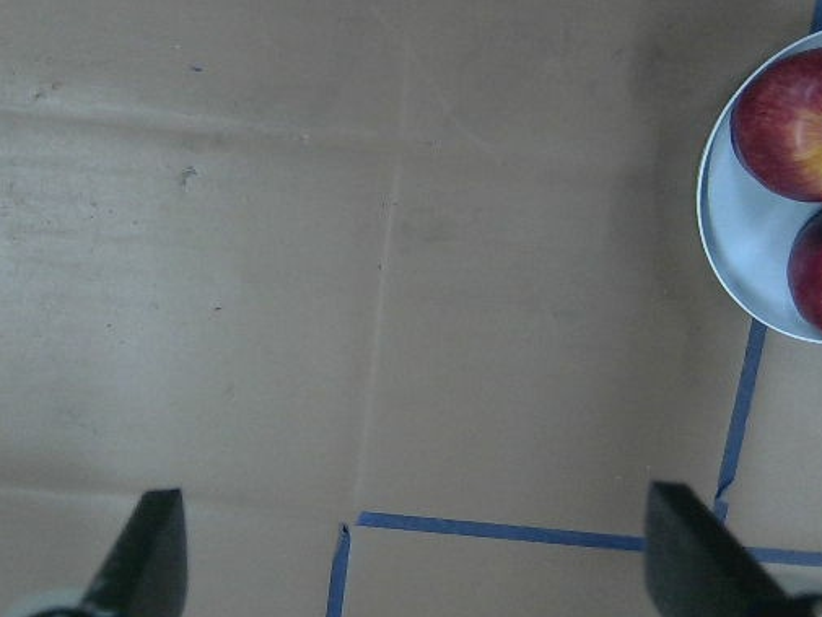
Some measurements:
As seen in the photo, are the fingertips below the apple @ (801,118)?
yes
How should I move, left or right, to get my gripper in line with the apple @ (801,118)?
right
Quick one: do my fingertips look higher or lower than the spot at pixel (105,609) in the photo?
higher
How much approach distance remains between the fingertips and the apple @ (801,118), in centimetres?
22.5cm
